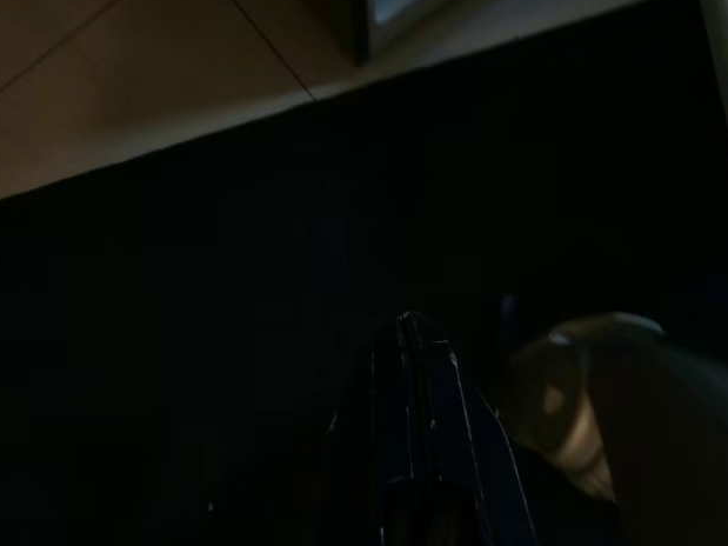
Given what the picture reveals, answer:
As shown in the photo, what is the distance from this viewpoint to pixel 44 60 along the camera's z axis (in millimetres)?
751

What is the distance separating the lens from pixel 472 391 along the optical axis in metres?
0.078

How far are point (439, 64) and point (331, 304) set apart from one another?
1.167 feet

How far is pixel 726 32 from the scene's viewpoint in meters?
0.587

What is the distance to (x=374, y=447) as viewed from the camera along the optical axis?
0.071 metres

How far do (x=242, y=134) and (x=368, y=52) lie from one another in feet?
0.681

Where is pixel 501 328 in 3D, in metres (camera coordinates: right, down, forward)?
(0.174, 0.071, 0.591)

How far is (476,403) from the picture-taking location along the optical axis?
0.076m

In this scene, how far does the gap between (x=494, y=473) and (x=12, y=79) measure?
950mm

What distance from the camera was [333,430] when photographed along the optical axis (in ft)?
0.255

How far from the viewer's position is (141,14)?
742 mm

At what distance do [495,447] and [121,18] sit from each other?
2.949ft

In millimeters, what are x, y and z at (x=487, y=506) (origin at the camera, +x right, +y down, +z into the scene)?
(17, 32, 63)

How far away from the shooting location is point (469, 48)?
637 mm

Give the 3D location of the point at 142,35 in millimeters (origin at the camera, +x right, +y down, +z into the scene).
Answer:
(-346, -371, 737)

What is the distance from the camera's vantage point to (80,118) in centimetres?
73.0
